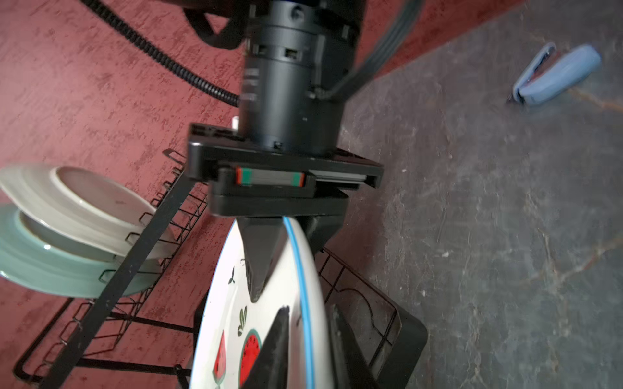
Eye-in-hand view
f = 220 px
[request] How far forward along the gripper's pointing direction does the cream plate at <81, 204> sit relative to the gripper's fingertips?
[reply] It's 0.150 m.
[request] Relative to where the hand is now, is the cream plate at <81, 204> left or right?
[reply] Left.
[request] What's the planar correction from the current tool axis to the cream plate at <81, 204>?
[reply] Shift 0.246 m left and 0.029 m down.
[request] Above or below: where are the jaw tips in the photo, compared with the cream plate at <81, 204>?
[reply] In the photo, the jaw tips are below the cream plate at <81, 204>.
